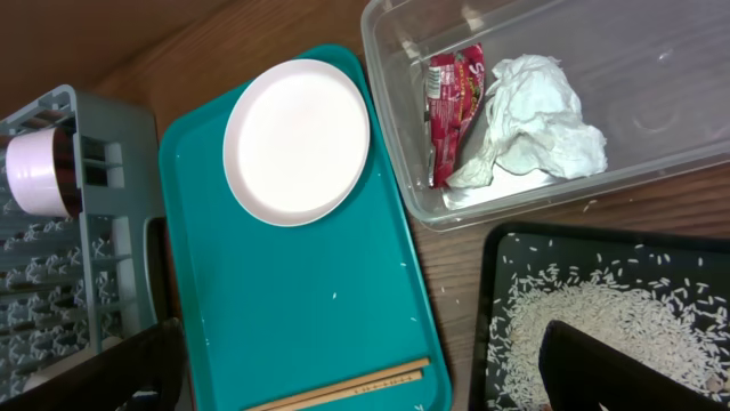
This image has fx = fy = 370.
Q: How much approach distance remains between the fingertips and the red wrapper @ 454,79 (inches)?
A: 11.7 inches.
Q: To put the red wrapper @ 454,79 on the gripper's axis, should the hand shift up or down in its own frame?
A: Up.
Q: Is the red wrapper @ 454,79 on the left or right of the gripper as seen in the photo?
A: Right.
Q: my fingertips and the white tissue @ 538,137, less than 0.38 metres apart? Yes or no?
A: Yes.
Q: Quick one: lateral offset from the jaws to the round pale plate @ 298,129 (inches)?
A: Left: 3.0 inches.
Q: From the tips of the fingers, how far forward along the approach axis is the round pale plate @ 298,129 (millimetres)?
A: 350 millimetres.
